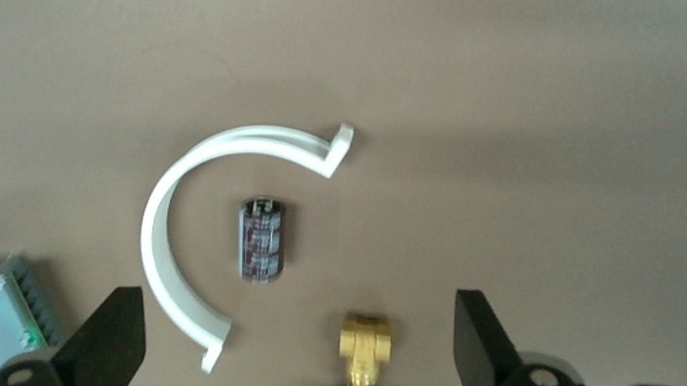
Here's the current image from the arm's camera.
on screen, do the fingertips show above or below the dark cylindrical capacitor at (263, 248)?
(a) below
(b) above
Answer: (a) below
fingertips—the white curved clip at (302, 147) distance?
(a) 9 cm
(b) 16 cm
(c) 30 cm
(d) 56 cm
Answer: (b) 16 cm
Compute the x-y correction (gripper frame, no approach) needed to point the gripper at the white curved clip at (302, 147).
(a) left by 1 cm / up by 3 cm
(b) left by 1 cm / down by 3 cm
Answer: (a) left by 1 cm / up by 3 cm
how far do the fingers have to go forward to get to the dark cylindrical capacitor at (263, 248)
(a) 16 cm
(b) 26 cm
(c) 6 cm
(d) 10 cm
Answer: (a) 16 cm
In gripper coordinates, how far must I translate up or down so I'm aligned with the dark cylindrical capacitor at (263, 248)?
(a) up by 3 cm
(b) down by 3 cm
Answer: (b) down by 3 cm
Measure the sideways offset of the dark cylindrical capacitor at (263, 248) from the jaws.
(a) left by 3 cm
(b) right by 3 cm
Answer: (a) left by 3 cm
